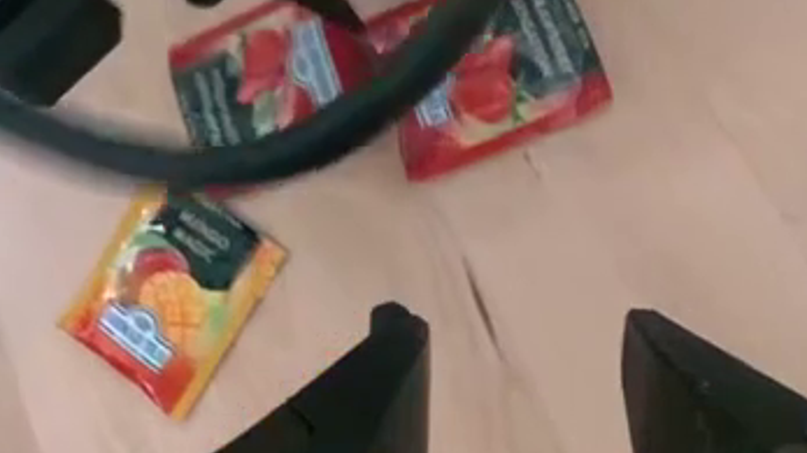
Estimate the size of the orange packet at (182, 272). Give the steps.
Actual span ≈ 7.4 cm
Opposite edges: (120, 372), (224, 207)
Span in the image = √((224 - 120)² + (372 - 207)²) = 195 px
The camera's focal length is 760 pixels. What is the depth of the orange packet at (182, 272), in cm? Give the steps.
Distance = focal length × actual span / span in the image = 760 × 7.4 / 195 = 28.8 cm
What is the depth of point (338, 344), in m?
0.269
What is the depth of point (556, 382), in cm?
24.8
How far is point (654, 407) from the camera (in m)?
0.092
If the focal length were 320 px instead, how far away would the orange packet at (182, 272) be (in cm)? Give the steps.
Distance = focal length × actual span / span in the image = 320 × 7.4 / 195 = 12.1 cm
